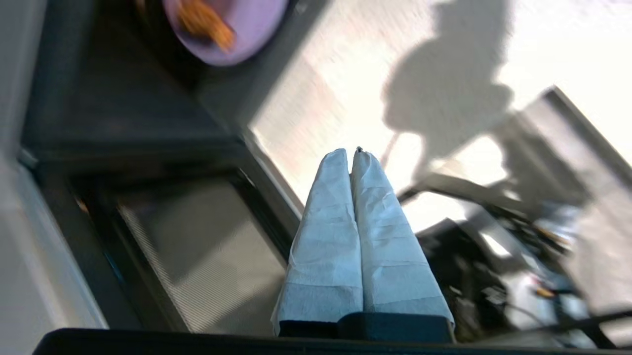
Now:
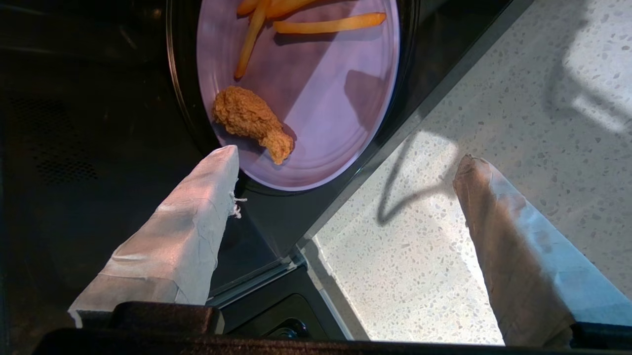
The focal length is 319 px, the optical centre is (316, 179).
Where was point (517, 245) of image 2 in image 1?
on the gripper
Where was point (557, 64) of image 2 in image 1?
out of view
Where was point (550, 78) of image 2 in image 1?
out of view
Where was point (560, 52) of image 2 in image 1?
out of view
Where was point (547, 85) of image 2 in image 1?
out of view
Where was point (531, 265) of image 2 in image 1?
on the gripper
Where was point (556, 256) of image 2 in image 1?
on the gripper
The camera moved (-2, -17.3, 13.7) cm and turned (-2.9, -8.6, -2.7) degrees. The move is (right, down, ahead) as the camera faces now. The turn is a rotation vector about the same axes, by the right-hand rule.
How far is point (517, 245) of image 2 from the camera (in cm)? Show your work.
In image 1: it moves with the camera, so can't triangulate
Depth by eye ≈ 8.4 cm
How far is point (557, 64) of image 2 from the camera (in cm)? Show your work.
In image 1: out of view, so can't triangulate
Depth by eye ≈ 20.1 cm
